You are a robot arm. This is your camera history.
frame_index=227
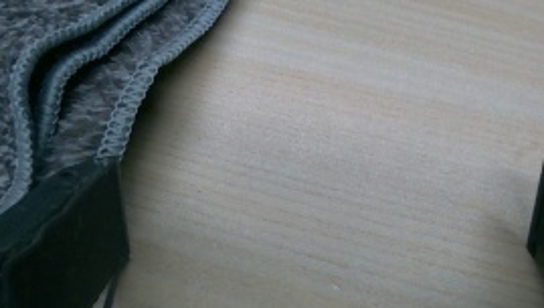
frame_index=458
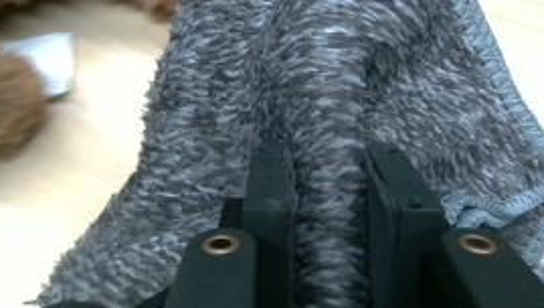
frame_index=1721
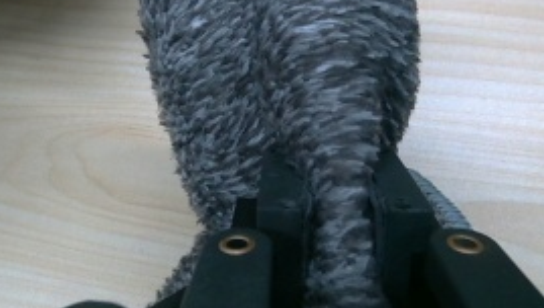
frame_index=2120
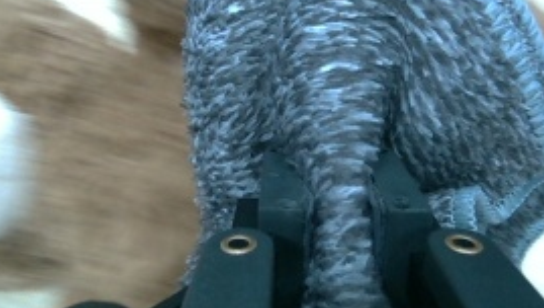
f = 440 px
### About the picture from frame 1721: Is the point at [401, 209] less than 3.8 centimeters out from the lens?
No.

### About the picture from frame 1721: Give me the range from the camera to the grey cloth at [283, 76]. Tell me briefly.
Estimated at 8.7 centimeters.

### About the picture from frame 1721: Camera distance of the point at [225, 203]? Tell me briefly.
Around 10.2 centimeters.

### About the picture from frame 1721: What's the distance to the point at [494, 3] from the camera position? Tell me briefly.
Roughly 19.6 centimeters.

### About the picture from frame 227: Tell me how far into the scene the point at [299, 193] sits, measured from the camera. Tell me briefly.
Somewhere near 10.4 centimeters.

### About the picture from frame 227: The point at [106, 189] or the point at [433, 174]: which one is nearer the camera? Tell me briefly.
The point at [106, 189], I think.

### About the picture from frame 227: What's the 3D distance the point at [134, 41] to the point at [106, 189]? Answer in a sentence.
That's roughly 5.1 centimeters.

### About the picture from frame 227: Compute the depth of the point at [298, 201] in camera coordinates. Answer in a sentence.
Its depth is about 10.3 centimeters.

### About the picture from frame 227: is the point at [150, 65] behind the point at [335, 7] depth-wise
No.

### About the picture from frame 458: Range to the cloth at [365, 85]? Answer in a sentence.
The depth is 10.3 centimeters.

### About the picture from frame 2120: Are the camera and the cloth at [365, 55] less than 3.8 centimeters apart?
No.

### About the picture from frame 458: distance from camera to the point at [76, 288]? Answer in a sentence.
The point at [76, 288] sits about 9.8 centimeters away.

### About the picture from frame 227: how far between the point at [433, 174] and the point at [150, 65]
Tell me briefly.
Estimated: 7.3 centimeters.

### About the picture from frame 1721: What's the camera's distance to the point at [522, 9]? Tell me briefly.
About 19.3 centimeters.

